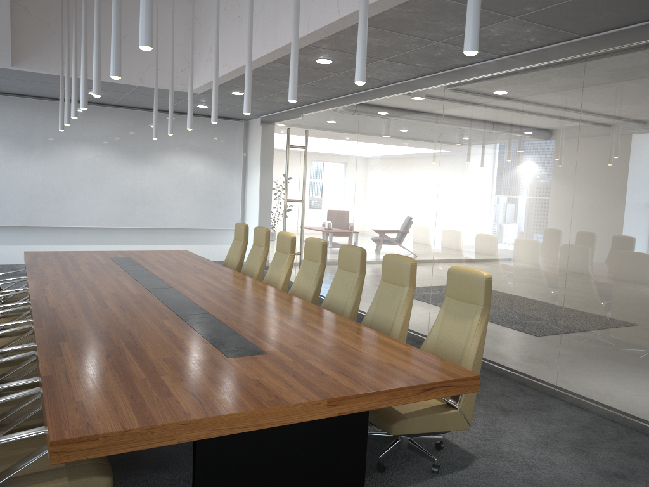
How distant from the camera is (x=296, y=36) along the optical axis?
14.4 feet

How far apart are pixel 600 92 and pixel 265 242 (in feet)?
14.3

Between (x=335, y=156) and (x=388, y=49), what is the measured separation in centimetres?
345

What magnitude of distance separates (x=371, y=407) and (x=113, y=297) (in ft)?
9.92

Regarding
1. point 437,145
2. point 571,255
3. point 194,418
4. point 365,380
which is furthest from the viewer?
point 437,145

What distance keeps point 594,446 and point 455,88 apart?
14.1 ft

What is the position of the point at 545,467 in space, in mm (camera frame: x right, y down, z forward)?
(1620, 1643, 4121)

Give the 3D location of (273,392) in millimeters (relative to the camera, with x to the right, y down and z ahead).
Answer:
(-262, 762, 2883)

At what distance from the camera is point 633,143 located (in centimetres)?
491

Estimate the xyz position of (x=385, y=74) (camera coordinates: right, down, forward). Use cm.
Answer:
(80, -222, 737)

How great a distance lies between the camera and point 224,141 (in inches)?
501

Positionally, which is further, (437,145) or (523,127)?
(437,145)

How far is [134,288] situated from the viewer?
551cm

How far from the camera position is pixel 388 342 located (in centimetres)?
396

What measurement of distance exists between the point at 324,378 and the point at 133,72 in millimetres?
7308

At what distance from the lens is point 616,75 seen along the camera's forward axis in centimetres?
505

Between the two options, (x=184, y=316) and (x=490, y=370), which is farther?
(x=490, y=370)

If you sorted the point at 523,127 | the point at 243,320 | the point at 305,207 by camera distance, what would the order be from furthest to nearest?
the point at 305,207 → the point at 523,127 → the point at 243,320

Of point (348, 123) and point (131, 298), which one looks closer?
point (131, 298)

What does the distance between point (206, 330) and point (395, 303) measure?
1.71 metres

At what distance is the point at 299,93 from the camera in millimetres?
9133

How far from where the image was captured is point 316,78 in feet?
25.7

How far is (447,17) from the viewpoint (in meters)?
4.92
